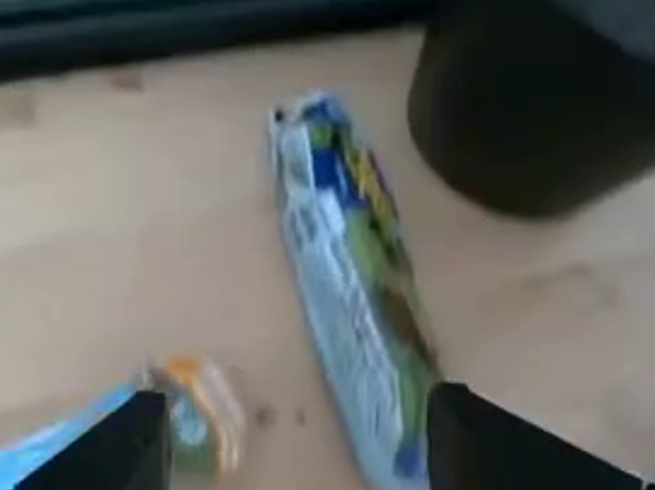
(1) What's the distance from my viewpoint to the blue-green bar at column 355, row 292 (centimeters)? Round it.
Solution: ~24 centimetres
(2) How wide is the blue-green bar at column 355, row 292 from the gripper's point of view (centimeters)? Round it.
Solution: ~4 centimetres
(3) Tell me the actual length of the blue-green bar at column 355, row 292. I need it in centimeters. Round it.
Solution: ~13 centimetres
